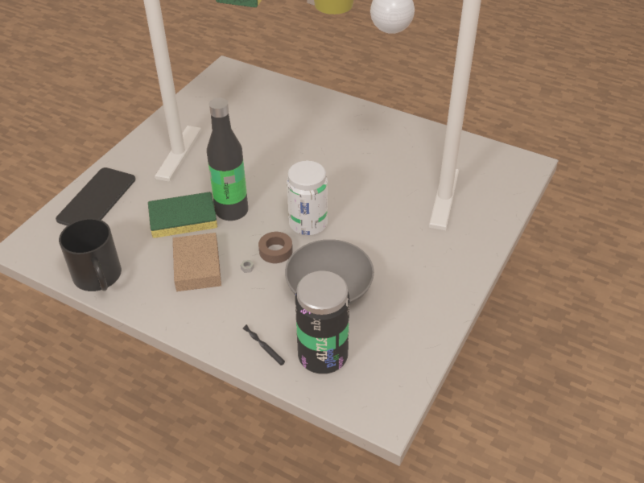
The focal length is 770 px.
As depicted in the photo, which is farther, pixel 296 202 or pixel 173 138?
pixel 173 138

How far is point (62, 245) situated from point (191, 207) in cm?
23.7

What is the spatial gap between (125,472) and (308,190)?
2.788 ft

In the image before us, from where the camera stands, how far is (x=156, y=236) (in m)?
1.339

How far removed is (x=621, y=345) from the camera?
6.370 ft

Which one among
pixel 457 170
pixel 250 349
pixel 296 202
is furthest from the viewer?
pixel 457 170

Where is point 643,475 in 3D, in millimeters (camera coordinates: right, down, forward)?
(706, 513, 1695)

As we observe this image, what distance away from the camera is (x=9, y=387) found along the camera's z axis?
6.135ft

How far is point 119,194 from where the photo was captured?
141.2 cm

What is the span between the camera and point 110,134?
257.0cm

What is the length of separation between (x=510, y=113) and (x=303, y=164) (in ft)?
5.020

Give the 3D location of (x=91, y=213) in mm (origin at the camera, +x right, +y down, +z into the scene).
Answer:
(-411, -50, 1376)

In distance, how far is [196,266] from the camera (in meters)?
1.259

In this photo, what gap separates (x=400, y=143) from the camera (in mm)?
1522

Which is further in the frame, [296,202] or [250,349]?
[296,202]

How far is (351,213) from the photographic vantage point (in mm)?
1382

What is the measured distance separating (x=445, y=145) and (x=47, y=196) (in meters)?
1.477
